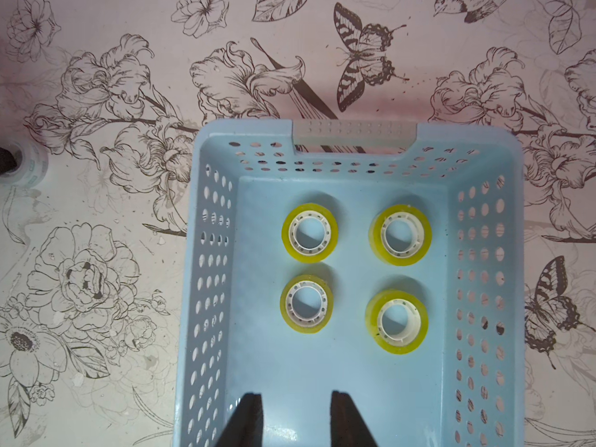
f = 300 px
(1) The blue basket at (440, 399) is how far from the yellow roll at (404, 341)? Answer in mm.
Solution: 62 mm
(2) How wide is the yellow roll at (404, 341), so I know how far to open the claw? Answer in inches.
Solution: 2.0 in
